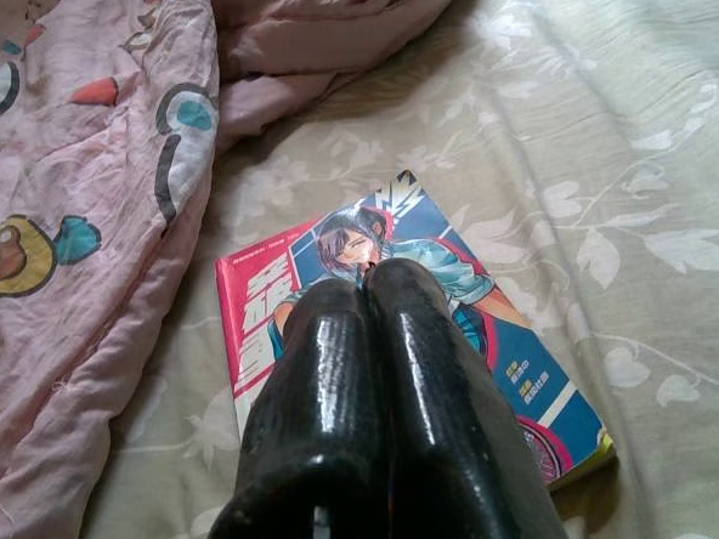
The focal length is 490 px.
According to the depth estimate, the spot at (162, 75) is 0.381 m from the camera.
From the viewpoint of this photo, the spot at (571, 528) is 0.173 m away.
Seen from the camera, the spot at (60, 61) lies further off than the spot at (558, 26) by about 0.187 m.
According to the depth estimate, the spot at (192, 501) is 0.223 m from the camera.
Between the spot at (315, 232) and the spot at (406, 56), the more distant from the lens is the spot at (406, 56).
